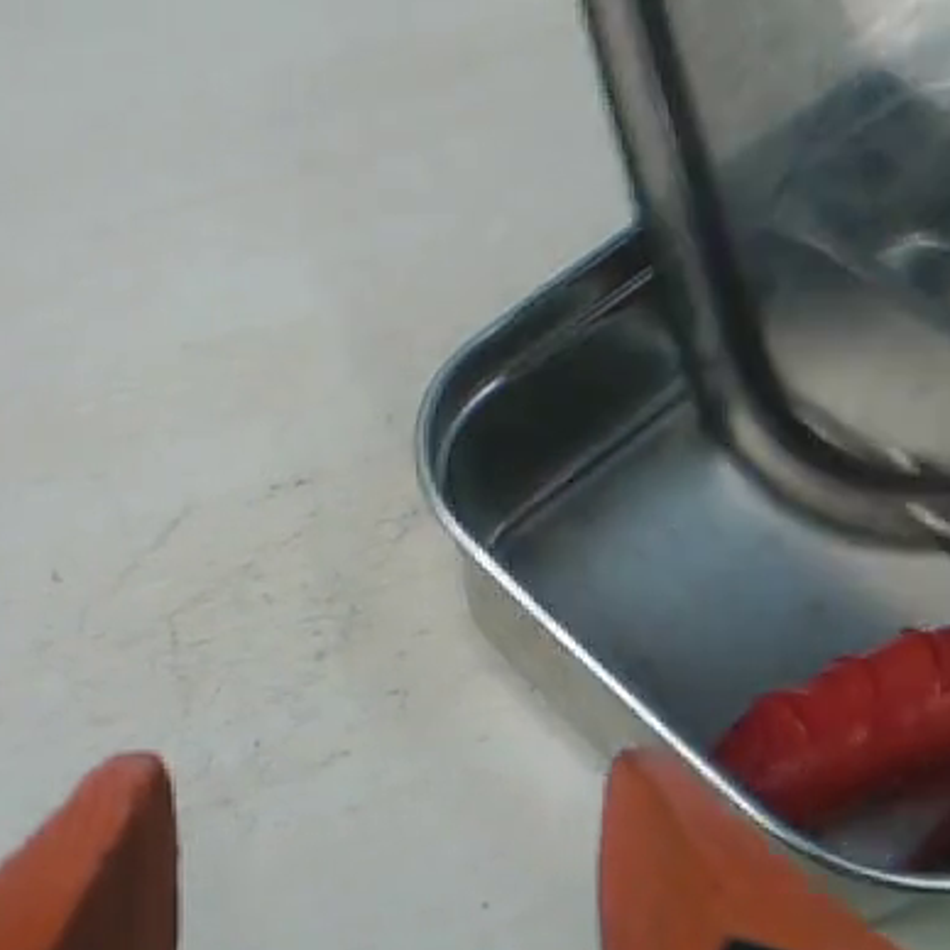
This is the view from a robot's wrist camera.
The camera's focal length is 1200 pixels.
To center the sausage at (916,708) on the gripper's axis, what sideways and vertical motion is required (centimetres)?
The gripper should go 10.9 centimetres right and 5.0 centimetres down.

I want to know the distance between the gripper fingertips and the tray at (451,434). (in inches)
I estimate 6.3 inches.

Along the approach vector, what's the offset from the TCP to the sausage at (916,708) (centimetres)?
Around 11.8 centimetres forward.

